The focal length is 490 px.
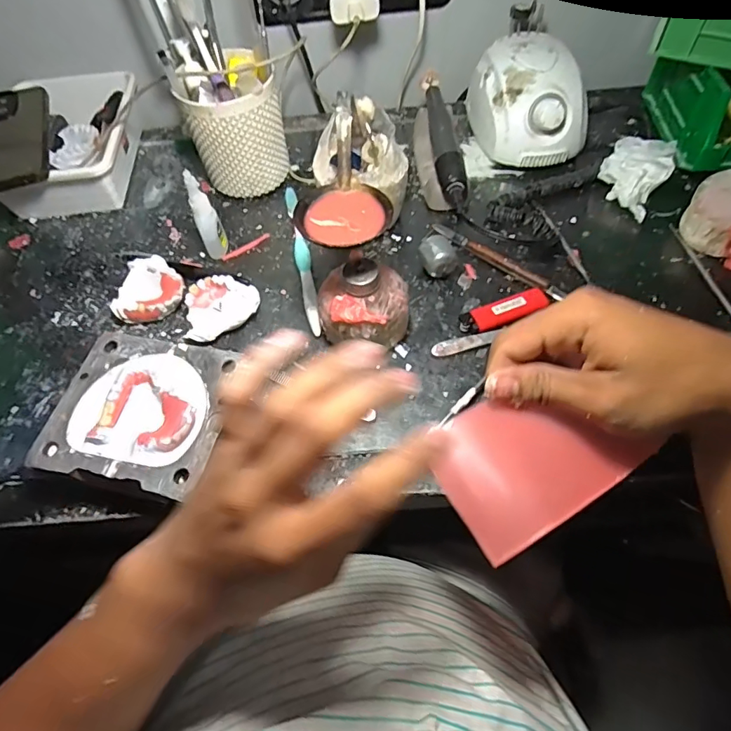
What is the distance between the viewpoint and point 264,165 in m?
0.50

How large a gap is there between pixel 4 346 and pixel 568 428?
1.539 feet

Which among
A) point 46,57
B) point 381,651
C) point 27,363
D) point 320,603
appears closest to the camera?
point 381,651

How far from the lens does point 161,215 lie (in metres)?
0.52

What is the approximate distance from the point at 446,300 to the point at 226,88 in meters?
0.28

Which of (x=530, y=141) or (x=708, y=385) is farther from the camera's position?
(x=530, y=141)

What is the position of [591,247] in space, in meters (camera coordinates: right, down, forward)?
(0.214, -0.112, 0.466)

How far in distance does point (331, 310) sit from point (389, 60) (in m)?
0.38

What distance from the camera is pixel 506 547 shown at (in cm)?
25.4

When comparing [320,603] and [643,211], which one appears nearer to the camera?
[320,603]

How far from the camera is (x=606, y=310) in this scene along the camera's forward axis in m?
0.25

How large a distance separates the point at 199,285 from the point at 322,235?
0.480 ft

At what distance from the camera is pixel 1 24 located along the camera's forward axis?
55.8 centimetres

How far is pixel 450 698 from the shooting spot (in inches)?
11.26

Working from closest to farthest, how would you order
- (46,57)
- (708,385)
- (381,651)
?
(708,385) → (381,651) → (46,57)

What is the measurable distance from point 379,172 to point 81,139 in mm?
364

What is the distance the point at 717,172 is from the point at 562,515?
39.7 cm

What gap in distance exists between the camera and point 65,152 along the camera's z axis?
0.55m

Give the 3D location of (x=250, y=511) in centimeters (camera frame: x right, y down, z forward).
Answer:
(-5.0, 6.3, 21.2)

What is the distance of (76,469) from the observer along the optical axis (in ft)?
1.09

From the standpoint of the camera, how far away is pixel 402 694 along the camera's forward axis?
0.924ft

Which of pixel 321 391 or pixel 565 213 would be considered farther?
pixel 565 213

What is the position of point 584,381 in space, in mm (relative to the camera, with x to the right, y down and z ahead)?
(116, 9, 261)
